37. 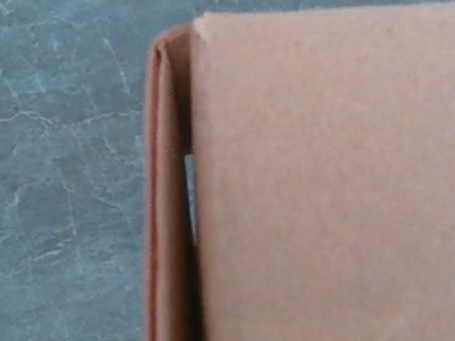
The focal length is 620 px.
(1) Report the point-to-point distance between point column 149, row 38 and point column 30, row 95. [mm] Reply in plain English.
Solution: 55mm
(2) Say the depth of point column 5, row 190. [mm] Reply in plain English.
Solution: Maybe 186mm.
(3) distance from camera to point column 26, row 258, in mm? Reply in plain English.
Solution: Maybe 182mm.
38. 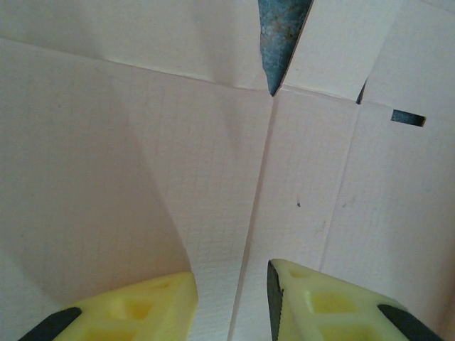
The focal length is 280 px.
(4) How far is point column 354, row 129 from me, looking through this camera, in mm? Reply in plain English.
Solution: 106mm, roughly.
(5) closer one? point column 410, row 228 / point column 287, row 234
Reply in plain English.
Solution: It looks like point column 287, row 234 is nearer.
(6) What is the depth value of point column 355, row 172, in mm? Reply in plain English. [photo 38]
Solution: Its depth is about 112mm.
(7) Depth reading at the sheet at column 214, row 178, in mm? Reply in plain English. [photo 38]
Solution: Maybe 86mm.
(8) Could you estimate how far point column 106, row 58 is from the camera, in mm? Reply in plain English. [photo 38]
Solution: Around 66mm.
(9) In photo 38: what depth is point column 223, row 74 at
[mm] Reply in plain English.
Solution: 79mm or so.
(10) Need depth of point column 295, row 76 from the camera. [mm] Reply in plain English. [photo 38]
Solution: It's about 89mm away.
